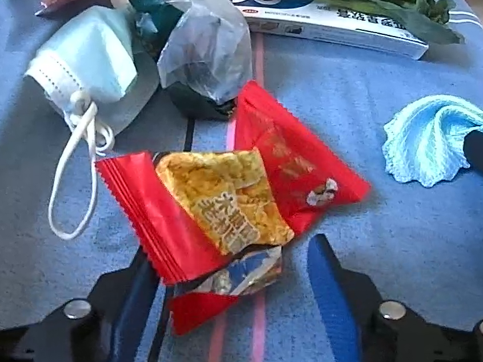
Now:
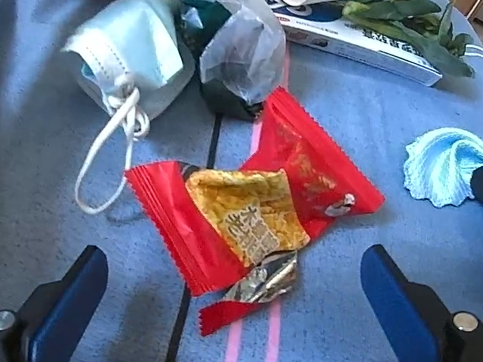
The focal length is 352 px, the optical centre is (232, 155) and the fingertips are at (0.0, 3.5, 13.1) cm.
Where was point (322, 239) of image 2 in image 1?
[309, 234]
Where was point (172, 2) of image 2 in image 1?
[129, 11]
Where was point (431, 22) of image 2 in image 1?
out of view
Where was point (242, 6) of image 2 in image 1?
[192, 3]
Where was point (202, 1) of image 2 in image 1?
[153, 5]
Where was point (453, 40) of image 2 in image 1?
[434, 6]
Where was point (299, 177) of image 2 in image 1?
[274, 158]
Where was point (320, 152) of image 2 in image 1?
[296, 135]
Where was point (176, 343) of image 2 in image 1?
[155, 357]
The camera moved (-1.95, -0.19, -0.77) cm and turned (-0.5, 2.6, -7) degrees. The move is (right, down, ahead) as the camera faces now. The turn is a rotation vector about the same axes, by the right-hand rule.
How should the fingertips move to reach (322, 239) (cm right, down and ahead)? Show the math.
Same point in image 1: (309, 234)
Lens distortion: small
Corrected for the turn = (309, 234) rotated by (0.5, -2.6, 7) degrees = (282, 238)
Shift in x = 282 − 322 = -40 px
Pixels from centre = 282 − 232 = 50 px
Depth = (focal length × move right − pixels from centre × move ahead) ÷ shift = (352 × (-1.95) − 50 × (-0.77)) ÷ (-40) = (-686.4 − (-38.5)) ÷ (-40) = -647.9 ÷ (-40) = 16.2 cm
Right of the camera ≈ 4.4 cm
Down from the camera ≈ 4.0 cm
Offset = (right, down, depth) − fingertips = (4.4, 4.0, 16.2) − (0.0, 3.5, 13.1) = (4.4, 0.5, 3.1) cm
Between the fingers? no
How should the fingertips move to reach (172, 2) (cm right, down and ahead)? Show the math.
Same point in image 1: (129, 11)
Lens distortion: too large to triangulate
Depth by eye ≈ 17.0 cm
Right of the camera ≈ -3.1 cm
Down from the camera ≈ -8.0 cm
Offset = (right, down, depth) − fingertips = (-3.1, -8.0, 17.0) − (0.0, 3.5, 13.1) = (-3.1, -11.5, 3.9) cm
Between the fingers? no
